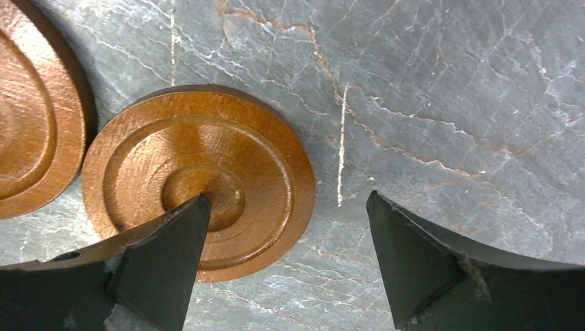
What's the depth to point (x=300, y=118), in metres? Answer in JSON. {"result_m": 0.143}
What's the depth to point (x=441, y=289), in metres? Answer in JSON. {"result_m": 0.078}
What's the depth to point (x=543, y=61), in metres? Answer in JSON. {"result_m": 0.147}
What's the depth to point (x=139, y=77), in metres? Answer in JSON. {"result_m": 0.125}
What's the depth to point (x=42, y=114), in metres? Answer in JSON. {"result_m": 0.118}
